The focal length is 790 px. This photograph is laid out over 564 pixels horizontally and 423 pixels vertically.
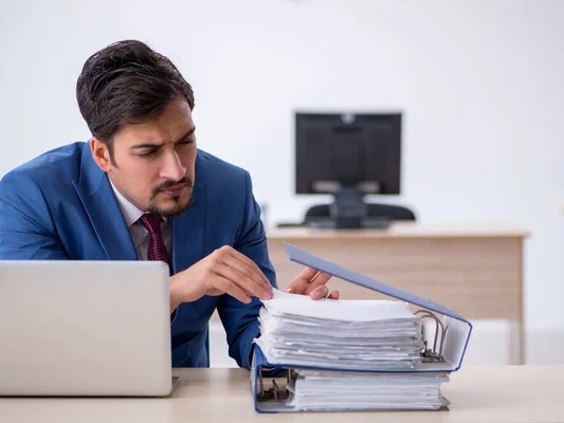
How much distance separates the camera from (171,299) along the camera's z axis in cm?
153

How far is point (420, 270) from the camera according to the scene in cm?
396

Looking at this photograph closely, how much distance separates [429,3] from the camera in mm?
5867

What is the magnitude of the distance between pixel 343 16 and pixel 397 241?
2.51m

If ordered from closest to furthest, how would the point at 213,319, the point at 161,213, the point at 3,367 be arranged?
the point at 3,367 < the point at 161,213 < the point at 213,319

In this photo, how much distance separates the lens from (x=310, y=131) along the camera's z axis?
4.04 metres

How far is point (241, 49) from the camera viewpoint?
589cm

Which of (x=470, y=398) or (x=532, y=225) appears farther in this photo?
(x=532, y=225)

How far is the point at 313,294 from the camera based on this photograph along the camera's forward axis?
1436 millimetres

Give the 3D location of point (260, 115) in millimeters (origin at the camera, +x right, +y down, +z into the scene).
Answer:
(-159, -718, 5936)

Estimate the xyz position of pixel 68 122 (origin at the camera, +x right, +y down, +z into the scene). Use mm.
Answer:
(-1605, -672, 5927)

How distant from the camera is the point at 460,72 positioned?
19.4 feet

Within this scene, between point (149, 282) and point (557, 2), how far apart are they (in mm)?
5294

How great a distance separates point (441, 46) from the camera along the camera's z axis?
19.4 feet

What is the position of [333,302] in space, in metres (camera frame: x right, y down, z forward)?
(0.09, 0.16, 1.41)

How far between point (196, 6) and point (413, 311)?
483 cm

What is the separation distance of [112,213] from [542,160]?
4.75m

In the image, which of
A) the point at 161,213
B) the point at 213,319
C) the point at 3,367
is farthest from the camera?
the point at 213,319

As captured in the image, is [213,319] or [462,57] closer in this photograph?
[213,319]

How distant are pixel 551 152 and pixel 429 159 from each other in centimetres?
90

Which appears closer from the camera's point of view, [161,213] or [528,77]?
[161,213]

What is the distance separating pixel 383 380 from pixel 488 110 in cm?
493

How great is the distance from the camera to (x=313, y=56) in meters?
5.90
